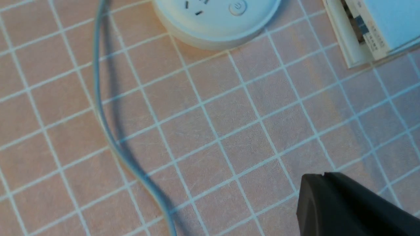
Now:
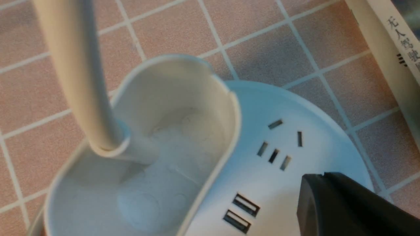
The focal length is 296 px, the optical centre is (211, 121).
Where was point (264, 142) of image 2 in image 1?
out of view
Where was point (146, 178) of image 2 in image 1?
out of view
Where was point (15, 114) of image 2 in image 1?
out of view
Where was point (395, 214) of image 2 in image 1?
on the gripper
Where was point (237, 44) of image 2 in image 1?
out of view
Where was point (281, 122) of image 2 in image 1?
out of view
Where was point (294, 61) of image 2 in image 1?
out of view
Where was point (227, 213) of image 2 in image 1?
out of view
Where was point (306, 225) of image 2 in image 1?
on the gripper
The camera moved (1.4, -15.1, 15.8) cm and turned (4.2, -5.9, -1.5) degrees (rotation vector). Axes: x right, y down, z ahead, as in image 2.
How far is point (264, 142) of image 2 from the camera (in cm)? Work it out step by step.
In image 1: out of view, so can't triangulate
Depth ≈ 15.1 cm
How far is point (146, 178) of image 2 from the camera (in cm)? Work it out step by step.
In image 1: out of view, so can't triangulate
Depth ≈ 14.7 cm
